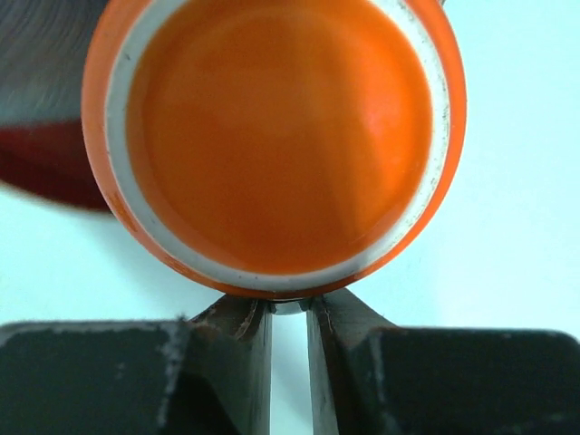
Give the depth of the surface at column 233, row 392 relative to the camera. Spell it out.
six centimetres
What's the z-distance of the surface at column 362, row 175 from the camera? Spell it out.
nine centimetres
Which is the closer of the two, the surface at column 242, row 177 or the surface at column 106, row 288?
the surface at column 242, row 177
What's the distance to the surface at column 281, row 297 from the camera position? Spell it out.
nine centimetres
